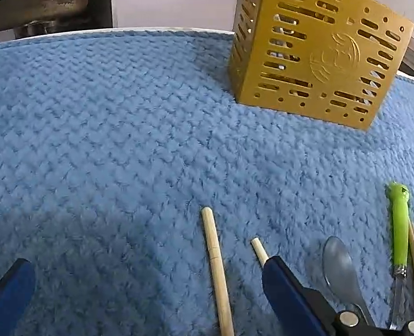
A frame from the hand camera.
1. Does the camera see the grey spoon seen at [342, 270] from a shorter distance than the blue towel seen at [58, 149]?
yes
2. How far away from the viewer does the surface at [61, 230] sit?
Estimated at 13.4 cm.
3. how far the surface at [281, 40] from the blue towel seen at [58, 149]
18.8 cm or so.
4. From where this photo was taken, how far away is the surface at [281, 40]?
Roughly 20.0 cm from the viewpoint.
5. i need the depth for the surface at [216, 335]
Looks like 11.5 cm.
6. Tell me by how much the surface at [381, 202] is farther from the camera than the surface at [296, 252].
The gap is 4.5 cm.
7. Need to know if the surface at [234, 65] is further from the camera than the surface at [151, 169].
yes
